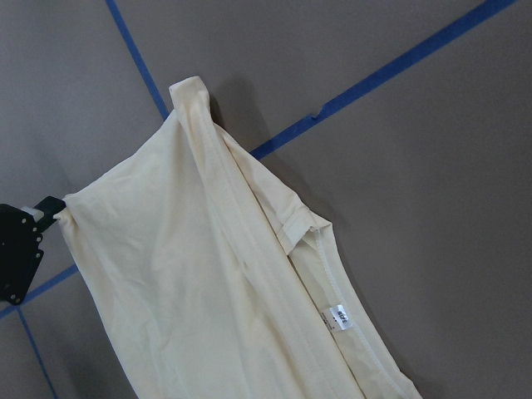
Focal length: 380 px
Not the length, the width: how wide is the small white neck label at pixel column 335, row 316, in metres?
0.020
